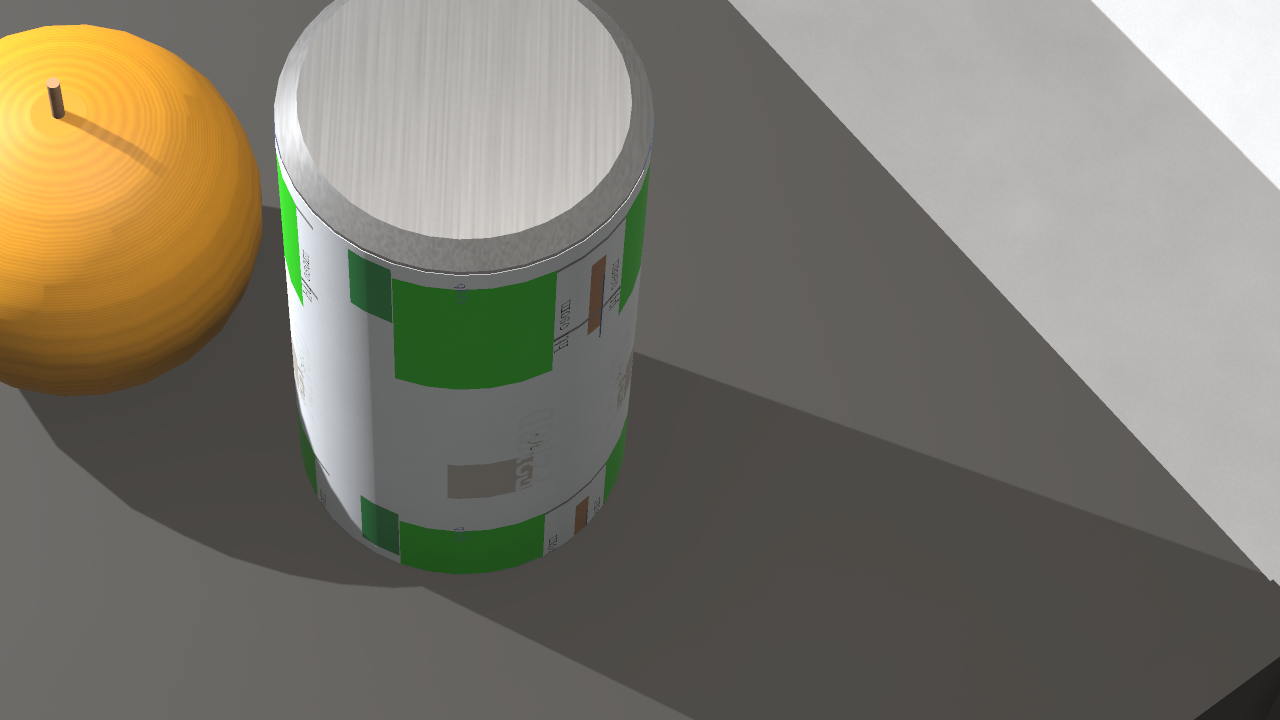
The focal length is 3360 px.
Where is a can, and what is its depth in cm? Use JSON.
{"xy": [463, 269], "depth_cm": 56.7}
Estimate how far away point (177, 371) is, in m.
0.690
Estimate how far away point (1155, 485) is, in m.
0.688
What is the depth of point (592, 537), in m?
0.675
